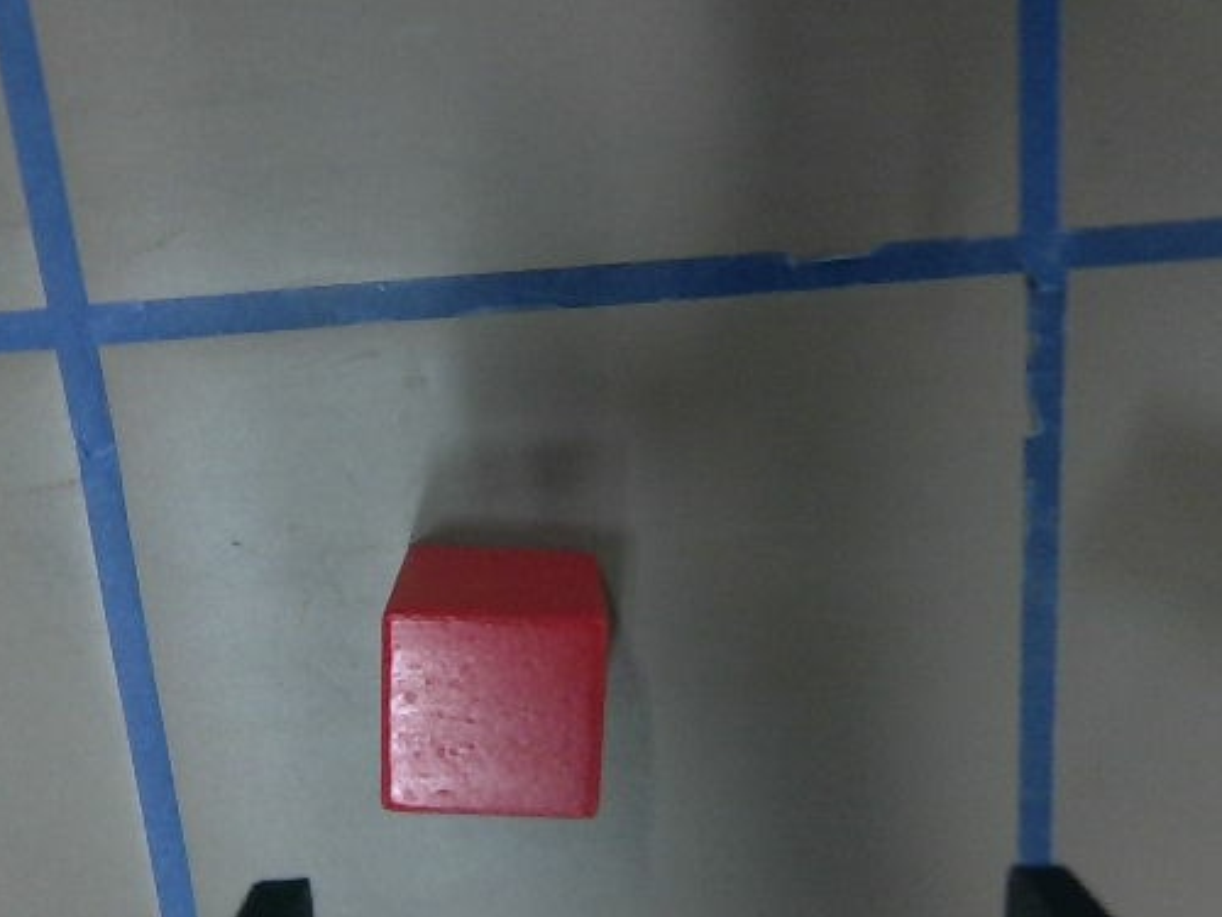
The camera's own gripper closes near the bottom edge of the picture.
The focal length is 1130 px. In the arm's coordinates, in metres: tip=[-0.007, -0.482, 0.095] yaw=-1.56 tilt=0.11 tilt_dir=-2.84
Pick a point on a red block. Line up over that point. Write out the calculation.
Red block: pixel (497, 712)
Going straight down, the gripper lands at: (611, 674)
Offset right in the picture ~ -0.025 m
Offset up in the picture ~ -0.007 m
Picture right, in the arm's axes = (cos(yaw), sin(yaw)) = (cos(-1.56), sin(-1.56)) = (0.011, -1.000)
Picture up, in the arm's axes = (-sin(yaw), cos(yaw)) = (1.000, 0.011)
Move = offset right * picture right + offset up * picture up = -0.025 * (0.011, -1.000) + (-0.007) * (1.000, 0.011) = (-0.007, 0.025) m
New position = tip + move = (-0.007, -0.482) + (-0.007, 0.025) = (-0.014, -0.457) m
Length of the move = sqrt((-0.007)**2 + 0.025**2) = 0.026 m
Lined up already (within 0.02 m)? 0.026 >= 0.02, so no
